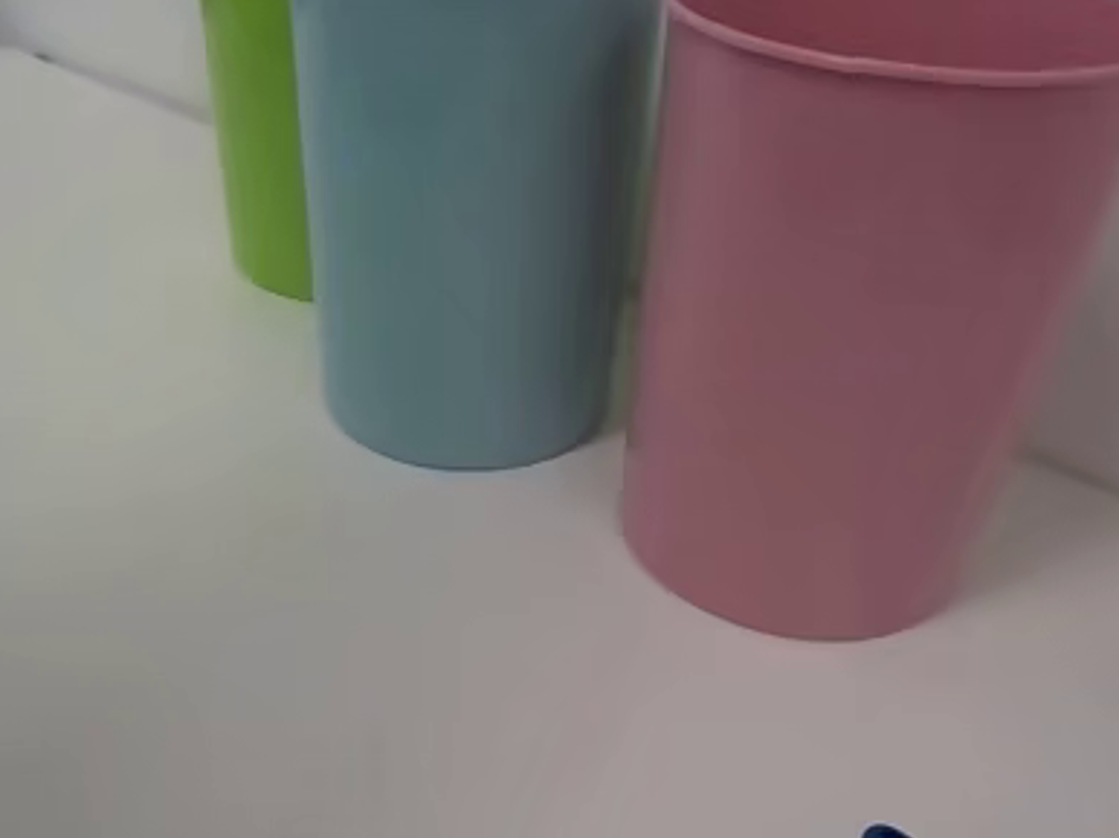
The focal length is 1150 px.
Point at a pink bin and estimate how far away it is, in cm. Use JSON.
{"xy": [865, 236], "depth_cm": 34.9}
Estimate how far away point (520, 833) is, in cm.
38.2
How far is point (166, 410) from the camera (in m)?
0.586
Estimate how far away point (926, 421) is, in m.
0.387
